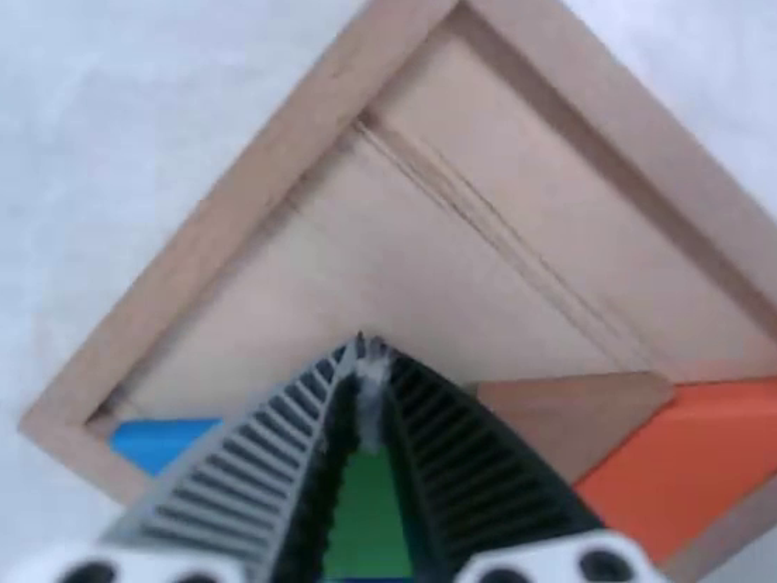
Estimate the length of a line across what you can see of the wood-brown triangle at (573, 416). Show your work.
Real span ≈ 2.1 cm
Edges: (571, 376), (578, 478)
Span in pixels = √((578 - 571)² + (478 - 376)²) = 102 px
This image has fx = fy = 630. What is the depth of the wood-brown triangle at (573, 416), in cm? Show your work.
Distance = focal length · real span / span in pixels = 630 · 2.1 / 102 = 13.0 cm
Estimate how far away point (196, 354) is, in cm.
12.6
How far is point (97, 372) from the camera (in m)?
0.124
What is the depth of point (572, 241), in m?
0.116
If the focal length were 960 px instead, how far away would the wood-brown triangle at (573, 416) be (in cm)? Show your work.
Distance = focal length · real span / span in pixels = 960 · 2.1 / 102 = 19.8 cm
